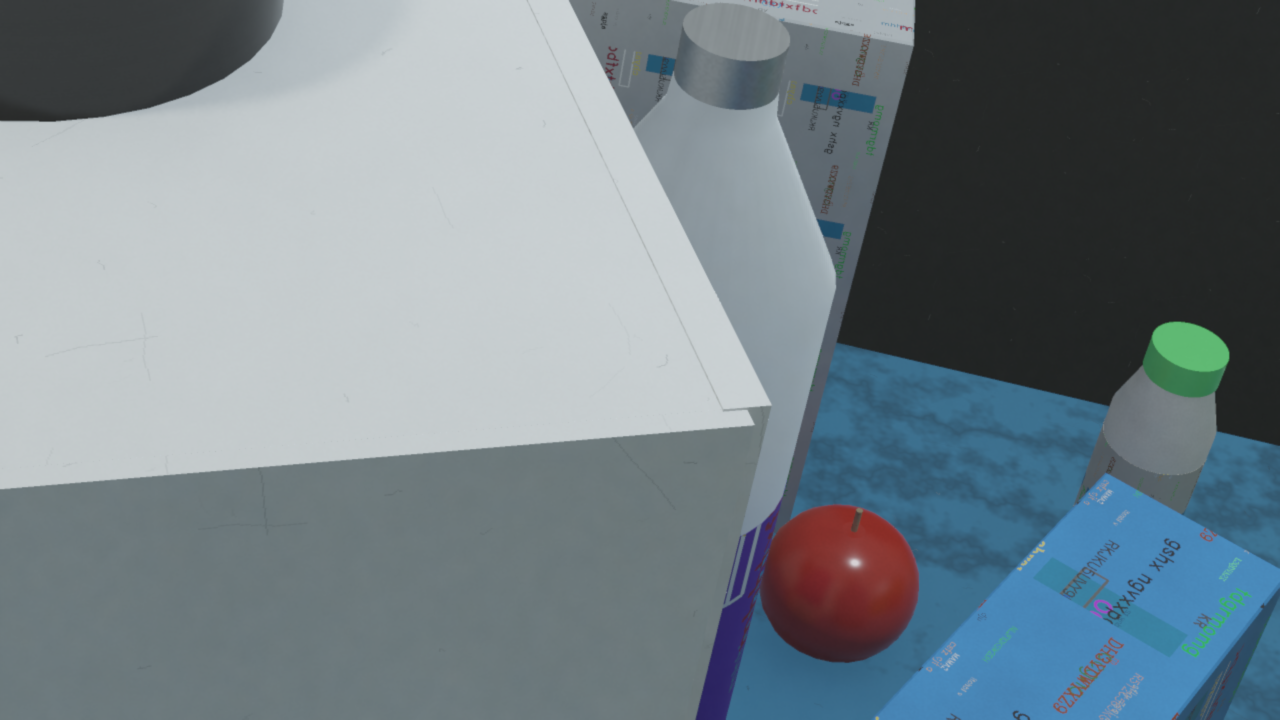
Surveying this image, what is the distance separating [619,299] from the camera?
363 mm

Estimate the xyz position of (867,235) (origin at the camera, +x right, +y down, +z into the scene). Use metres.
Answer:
(0.136, -0.074, 1.385)

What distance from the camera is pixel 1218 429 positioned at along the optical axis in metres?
1.424

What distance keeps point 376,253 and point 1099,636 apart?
350mm

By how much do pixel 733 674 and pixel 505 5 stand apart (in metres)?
0.388

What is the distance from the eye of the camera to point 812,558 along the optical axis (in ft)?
2.830

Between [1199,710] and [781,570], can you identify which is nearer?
[1199,710]

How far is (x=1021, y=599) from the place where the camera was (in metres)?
0.661

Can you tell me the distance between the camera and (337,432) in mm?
329

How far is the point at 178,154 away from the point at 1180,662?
1.231 feet

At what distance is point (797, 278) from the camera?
0.663m

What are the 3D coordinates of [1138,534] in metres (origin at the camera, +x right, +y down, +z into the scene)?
(0.149, 0.052, 0.690)

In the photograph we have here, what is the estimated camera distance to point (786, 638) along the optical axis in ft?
2.879

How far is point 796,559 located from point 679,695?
48.9 centimetres

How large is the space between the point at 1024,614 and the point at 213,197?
35.2 cm

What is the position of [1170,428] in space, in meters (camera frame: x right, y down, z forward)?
(0.204, 0.026, 0.892)

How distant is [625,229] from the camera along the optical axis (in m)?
0.378

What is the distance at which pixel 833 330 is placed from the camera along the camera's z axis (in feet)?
2.883

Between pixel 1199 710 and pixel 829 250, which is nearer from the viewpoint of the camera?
pixel 1199 710

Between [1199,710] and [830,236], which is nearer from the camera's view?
[1199,710]

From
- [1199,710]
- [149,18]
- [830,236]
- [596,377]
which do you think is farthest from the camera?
[830,236]

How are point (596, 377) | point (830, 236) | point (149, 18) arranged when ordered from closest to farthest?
1. point (596, 377)
2. point (149, 18)
3. point (830, 236)

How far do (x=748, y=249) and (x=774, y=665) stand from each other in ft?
0.920
